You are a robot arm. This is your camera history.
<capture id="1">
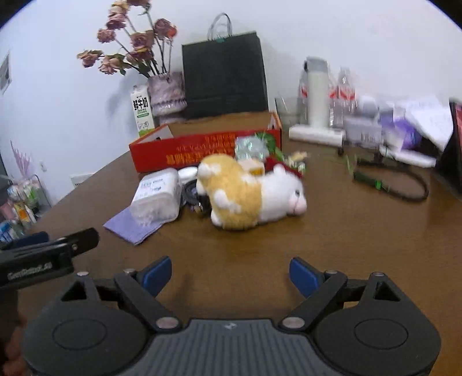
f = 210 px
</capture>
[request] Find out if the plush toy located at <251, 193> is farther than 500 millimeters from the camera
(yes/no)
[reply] no
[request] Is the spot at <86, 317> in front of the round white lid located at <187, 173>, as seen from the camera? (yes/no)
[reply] yes
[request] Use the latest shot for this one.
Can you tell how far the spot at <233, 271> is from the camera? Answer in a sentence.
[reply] Its depth is about 205 millimeters.
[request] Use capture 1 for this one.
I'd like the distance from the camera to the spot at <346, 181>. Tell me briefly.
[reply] Around 331 millimeters.
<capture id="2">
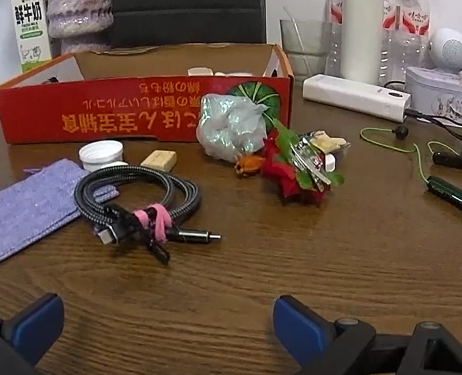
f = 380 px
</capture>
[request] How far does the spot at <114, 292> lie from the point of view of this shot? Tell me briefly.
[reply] Approximately 202 millimeters.
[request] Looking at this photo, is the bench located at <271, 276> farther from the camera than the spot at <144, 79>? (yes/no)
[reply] no
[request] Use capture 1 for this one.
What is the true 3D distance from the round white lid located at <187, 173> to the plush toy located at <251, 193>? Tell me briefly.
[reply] Around 191 millimeters, point to point.
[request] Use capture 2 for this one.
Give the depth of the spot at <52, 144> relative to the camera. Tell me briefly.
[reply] Somewhere near 395 millimeters.
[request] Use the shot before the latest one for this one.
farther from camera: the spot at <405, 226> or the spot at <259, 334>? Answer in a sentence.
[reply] I'd go with the spot at <405, 226>.
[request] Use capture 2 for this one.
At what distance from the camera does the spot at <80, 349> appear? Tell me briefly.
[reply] Roughly 165 millimeters.
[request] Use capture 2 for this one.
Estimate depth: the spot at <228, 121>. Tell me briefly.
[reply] 315 millimeters, roughly.
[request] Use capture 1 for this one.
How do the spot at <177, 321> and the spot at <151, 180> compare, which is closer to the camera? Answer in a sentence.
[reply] The spot at <177, 321> is the nearer one.
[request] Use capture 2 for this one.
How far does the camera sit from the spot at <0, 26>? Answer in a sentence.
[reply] I'd say 740 millimeters.
